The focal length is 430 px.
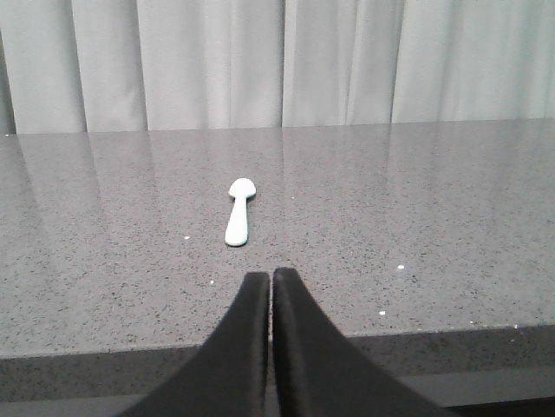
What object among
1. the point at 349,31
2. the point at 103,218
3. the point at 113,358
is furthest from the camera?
the point at 349,31

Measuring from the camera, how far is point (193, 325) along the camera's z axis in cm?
30.7

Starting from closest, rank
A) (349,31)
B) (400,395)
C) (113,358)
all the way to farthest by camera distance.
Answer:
(400,395), (113,358), (349,31)

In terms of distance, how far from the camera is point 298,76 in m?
0.858

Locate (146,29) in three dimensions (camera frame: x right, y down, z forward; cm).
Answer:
(-22.4, -30.0, 81.1)

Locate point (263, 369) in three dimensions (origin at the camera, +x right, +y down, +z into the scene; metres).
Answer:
(-0.001, 0.030, 0.074)

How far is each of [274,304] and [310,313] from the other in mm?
16

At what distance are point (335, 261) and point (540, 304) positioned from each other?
6.13 inches

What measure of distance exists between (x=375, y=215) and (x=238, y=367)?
0.419m

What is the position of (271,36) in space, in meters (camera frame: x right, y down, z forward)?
(0.010, -0.298, 0.840)

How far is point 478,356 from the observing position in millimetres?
306

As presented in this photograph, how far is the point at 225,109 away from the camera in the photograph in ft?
2.900

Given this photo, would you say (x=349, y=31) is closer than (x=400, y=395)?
No

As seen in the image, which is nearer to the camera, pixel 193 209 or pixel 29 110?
pixel 193 209

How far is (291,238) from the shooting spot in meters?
0.427

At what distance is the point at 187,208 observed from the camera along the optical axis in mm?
503

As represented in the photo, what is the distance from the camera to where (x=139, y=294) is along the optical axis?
34.3 cm

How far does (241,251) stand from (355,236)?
114mm

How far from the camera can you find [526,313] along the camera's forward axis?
313 millimetres

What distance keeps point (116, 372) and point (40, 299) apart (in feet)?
0.318

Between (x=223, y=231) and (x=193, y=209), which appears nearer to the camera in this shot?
(x=223, y=231)

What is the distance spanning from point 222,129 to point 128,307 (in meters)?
0.588

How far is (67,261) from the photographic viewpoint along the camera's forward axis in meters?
0.396
